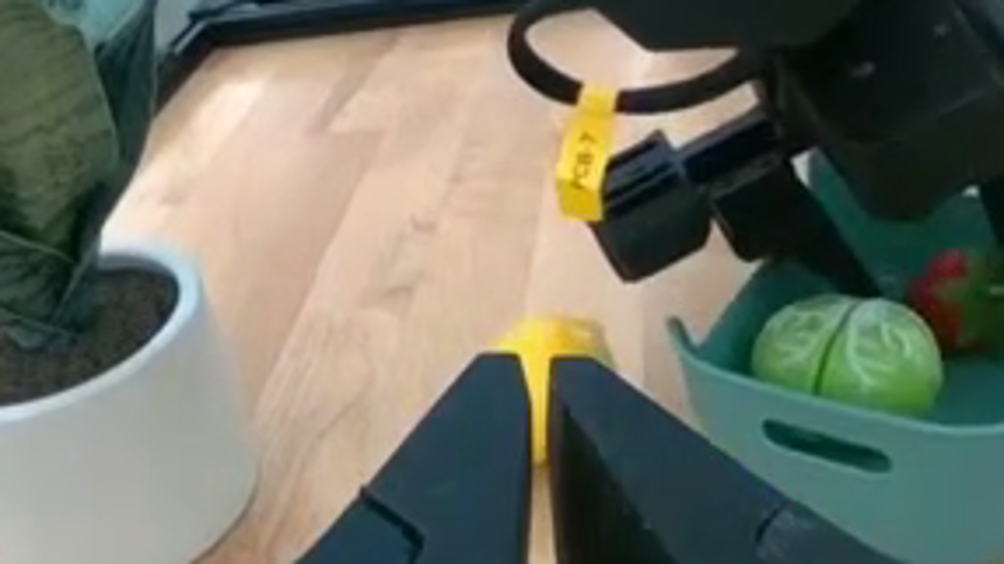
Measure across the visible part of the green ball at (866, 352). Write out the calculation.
Actual size ≈ 4.8 cm
Opposite edges: (764, 329), (938, 368)
Size in the image = sqrt((938 - 764)^2 + (368 - 329)^2) = 178 px
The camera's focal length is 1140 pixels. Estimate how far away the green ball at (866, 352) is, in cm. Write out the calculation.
Distance = focal length * actual size / size in the image = 1140 * 4.8 / 178 = 30.7 cm
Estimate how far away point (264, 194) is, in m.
0.572
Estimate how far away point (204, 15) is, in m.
0.792
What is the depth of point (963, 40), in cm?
25.8
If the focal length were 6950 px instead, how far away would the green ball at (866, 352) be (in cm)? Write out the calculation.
Distance = focal length * actual size / size in the image = 6950 * 4.8 / 178 = 187.4 cm
